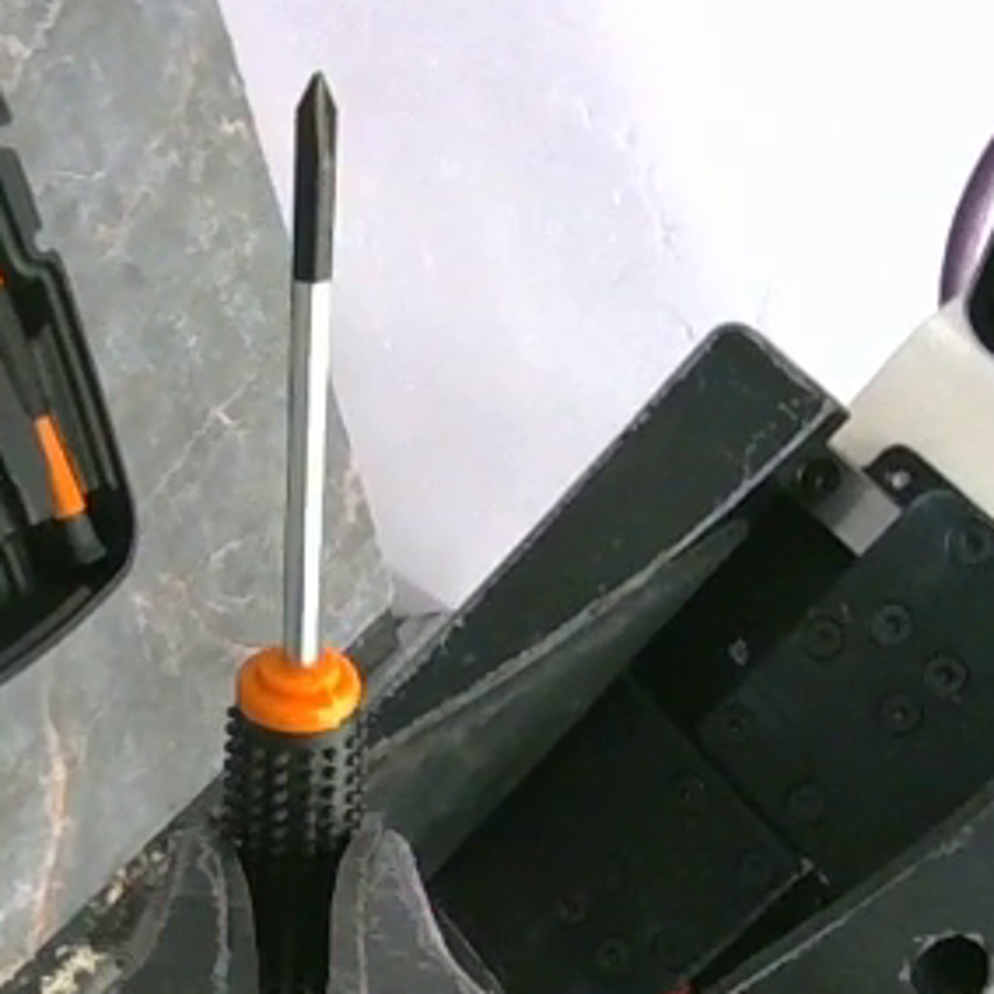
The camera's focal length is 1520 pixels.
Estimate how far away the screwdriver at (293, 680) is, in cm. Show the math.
True size ~ 1.0 cm
Edges: (239, 680), (358, 680)
Size in the image = 358 - 239 = 119 px
Distance = focal length * true size / size in the image = 1520 * 1.0 / 119 = 12.8 cm
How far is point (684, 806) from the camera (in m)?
0.220
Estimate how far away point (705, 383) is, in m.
0.208
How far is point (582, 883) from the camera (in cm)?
22.7
